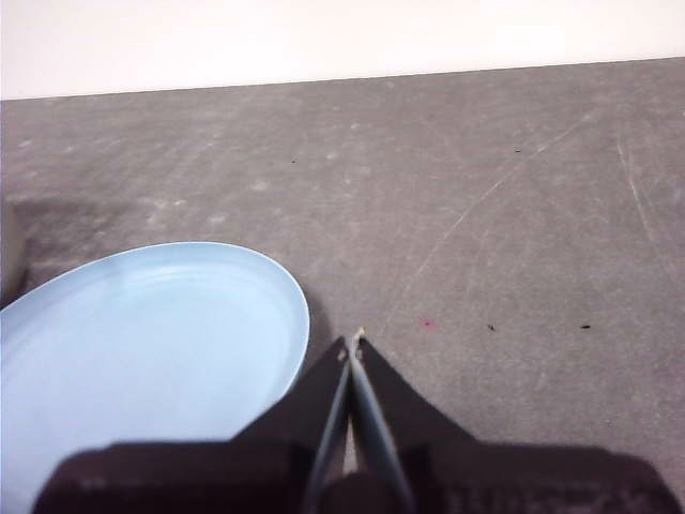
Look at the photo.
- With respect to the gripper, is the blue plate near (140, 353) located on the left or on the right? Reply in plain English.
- In the photo, the blue plate near (140, 353) is found to the left of the gripper.
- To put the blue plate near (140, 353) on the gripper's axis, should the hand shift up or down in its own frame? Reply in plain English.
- To aim directly at the blue plate near (140, 353), the end effector must shift, in its own frame, down.
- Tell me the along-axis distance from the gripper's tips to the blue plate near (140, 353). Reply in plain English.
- The approach-axis offset between the TCP and the blue plate near (140, 353) is 5.3 inches.
